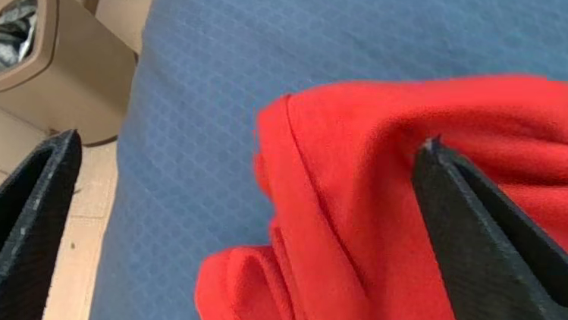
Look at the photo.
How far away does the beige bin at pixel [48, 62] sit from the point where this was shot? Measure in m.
0.811 meters
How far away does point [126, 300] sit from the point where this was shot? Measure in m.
0.238 meters
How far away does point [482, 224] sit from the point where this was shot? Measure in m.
0.100 meters
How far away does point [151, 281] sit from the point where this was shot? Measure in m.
0.234 meters
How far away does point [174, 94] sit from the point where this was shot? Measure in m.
0.264 meters
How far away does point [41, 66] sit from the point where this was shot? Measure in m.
0.807 meters
